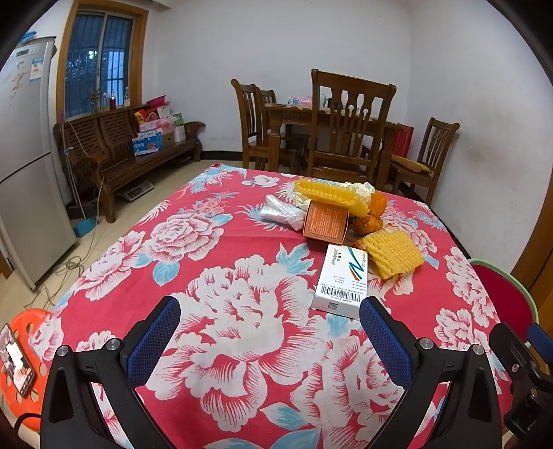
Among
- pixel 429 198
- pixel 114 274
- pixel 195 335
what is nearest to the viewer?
pixel 195 335

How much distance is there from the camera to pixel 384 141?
1074mm

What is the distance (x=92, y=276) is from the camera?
0.640 ft

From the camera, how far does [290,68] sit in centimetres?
187.2

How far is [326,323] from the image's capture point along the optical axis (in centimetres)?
17.8

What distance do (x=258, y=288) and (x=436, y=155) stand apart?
180.8 cm

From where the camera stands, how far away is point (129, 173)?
1426mm

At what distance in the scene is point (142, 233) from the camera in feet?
0.910

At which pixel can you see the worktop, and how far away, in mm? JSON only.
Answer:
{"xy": [138, 276], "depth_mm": 208}

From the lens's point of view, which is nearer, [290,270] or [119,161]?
[290,270]

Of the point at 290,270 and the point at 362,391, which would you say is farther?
the point at 290,270

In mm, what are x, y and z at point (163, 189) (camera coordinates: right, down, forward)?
(-1044, -448, 1835)

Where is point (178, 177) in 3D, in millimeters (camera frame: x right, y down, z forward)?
(-1020, -643, 2109)

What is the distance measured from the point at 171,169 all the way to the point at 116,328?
2.623 meters

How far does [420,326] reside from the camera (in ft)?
0.551

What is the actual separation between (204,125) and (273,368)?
2867 millimetres

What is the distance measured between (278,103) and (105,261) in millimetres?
2502

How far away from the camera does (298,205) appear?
1.121ft
